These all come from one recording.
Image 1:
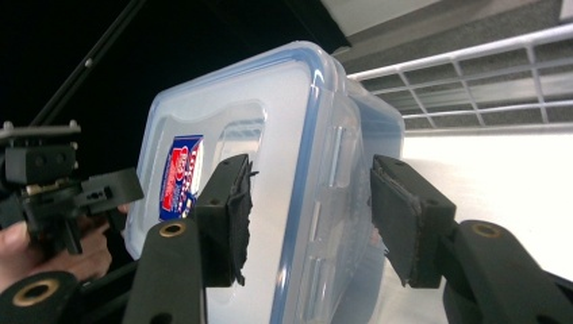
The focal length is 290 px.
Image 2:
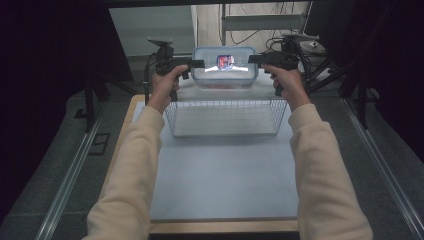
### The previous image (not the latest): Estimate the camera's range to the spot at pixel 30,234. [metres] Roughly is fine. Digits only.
0.19

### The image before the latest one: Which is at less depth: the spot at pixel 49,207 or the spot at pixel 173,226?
spot at pixel 173,226

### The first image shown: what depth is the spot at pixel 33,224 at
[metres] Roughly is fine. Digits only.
0.19

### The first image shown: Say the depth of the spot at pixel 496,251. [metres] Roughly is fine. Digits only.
0.06

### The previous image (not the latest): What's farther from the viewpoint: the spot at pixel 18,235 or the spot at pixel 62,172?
spot at pixel 62,172

